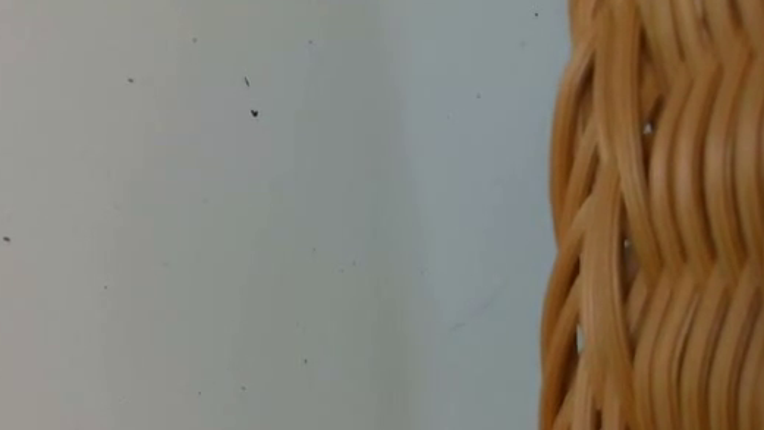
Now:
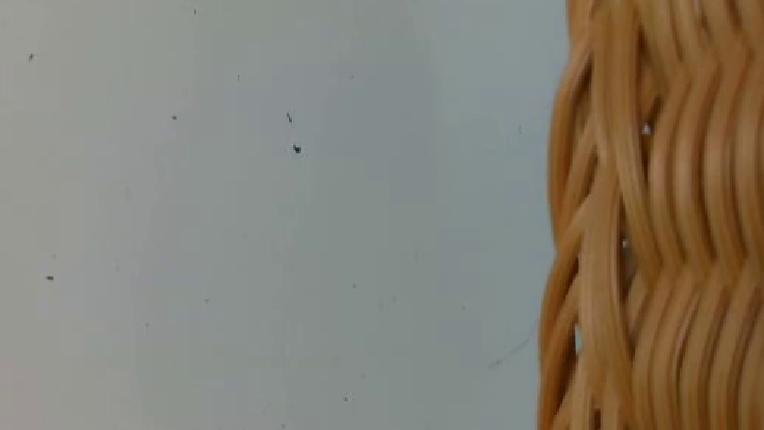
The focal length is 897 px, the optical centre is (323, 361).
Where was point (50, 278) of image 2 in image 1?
[6, 239]
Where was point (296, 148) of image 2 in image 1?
[254, 113]
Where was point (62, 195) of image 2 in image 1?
[17, 158]
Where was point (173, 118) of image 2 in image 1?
[129, 81]
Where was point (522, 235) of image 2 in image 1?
[481, 200]
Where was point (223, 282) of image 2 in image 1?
[181, 245]
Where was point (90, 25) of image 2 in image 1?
out of view
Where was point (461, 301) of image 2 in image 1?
[420, 266]
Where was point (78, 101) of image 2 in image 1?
[33, 64]
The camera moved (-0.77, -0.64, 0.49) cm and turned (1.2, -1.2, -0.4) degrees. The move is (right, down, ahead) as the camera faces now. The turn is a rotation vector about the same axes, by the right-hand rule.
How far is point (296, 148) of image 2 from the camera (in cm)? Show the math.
Same point in image 1: (254, 113)
Lens distortion: small
With the camera's turn undone = (254, 113) rotated by (-1.2, 1.2, 0.4) degrees = (275, 133)
Parallax in x = 275 - 296 = -21 px
Pixels from centre = 275 - 323 = -48 px
Depth = (focal length · move right - pixels from centre · move ahead) / parallax = (897 · (-0.77) - (-48) · 0.49) / (-21) = (-690.69 - (-23.52)) / (-21) = -667.17 / (-21) = 31.8 cm
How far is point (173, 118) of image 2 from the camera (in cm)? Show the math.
Same point in image 1: (129, 81)
Lens distortion: small
With the camera's turn undone = (129, 81) rotated by (-1.2, 1.2, 0.4) degrees = (152, 101)
Parallax in x = 152 - 173 = -21 px
Pixels from centre = 152 - 323 = -171 px
Depth = (focal length · move right - pixels from centre · move ahead) / parallax = (897 · (-0.77) - (-171) · 0.49) / (-21) = (-690.69 - (-83.79)) / (-21) = -606.9 / (-21) = 28.9 cm
